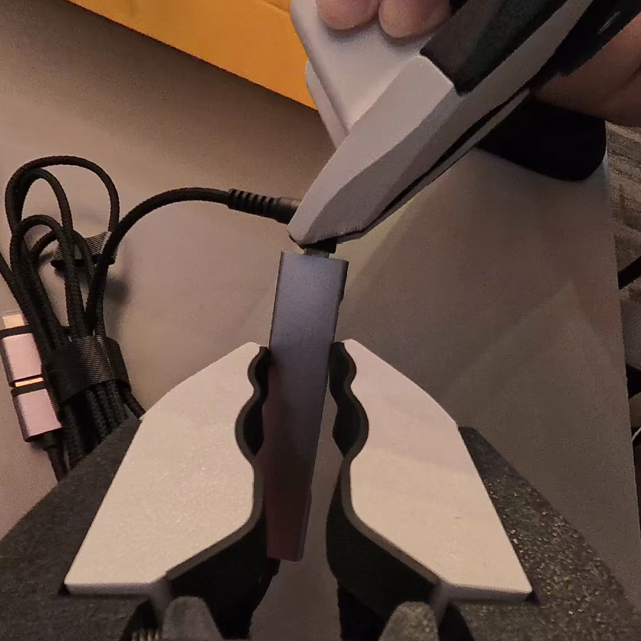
* **foreground pick, the surface at [547, 106] vs the surface at [289, 412]:** The surface at [289, 412].
* **foreground pick, the hub at pixel [302, 362] vs the surface at [66, 81]:** The hub at pixel [302, 362].
* **foreground pick, the surface at [416, 34] vs the surface at [476, 235]:** The surface at [416, 34].
